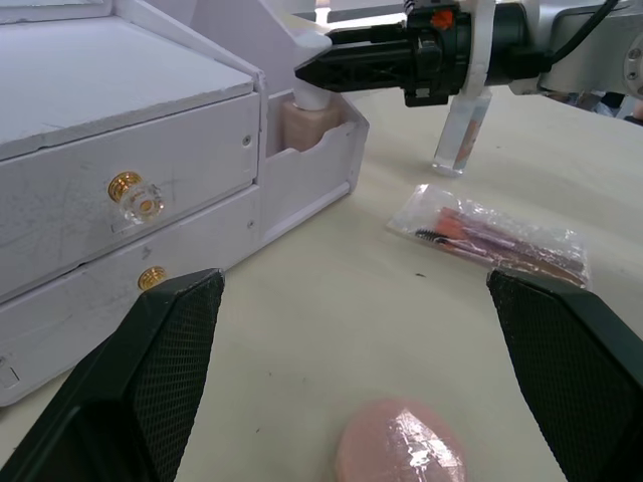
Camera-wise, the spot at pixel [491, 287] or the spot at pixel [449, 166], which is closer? The spot at pixel [491, 287]
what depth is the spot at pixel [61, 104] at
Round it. 15 cm
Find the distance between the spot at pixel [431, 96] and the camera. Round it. 27 cm
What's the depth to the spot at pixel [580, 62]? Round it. 24 cm
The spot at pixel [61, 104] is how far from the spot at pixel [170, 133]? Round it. 4 cm
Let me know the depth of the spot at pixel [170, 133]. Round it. 17 cm
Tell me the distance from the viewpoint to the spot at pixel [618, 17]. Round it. 22 cm
